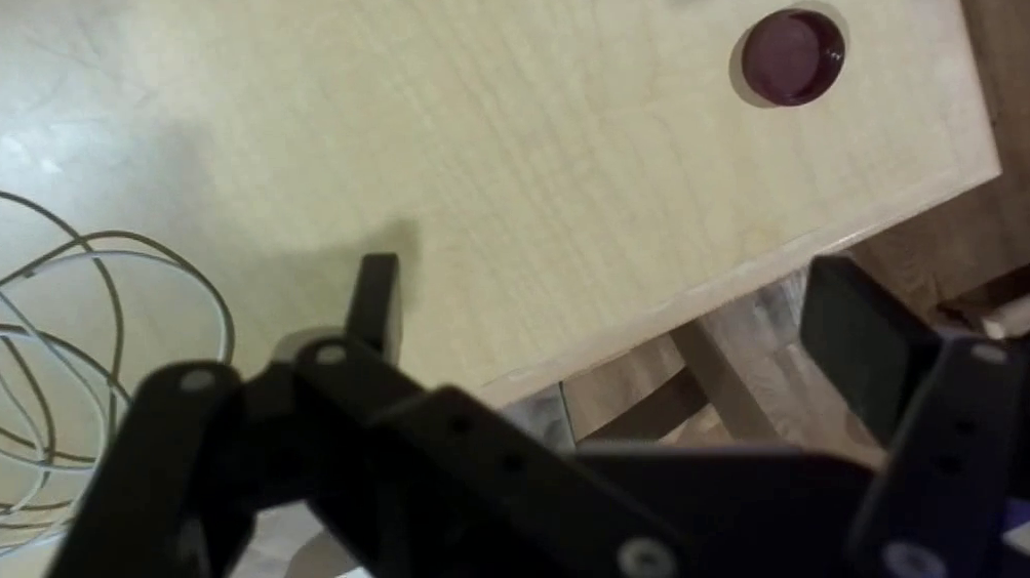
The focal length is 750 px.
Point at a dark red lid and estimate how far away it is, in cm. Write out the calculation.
Location: (790, 56)
Edges: (741, 57), (844, 57)
Size in the image = 844 - 741 = 103 px
Actual size ≈ 4.4 cm
Depth = focal length * actual size / size in the image = 750 * 4.4 / 103 = 32.0 cm
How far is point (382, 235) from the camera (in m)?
0.34
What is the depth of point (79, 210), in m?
0.33
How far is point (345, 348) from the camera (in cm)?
11.7
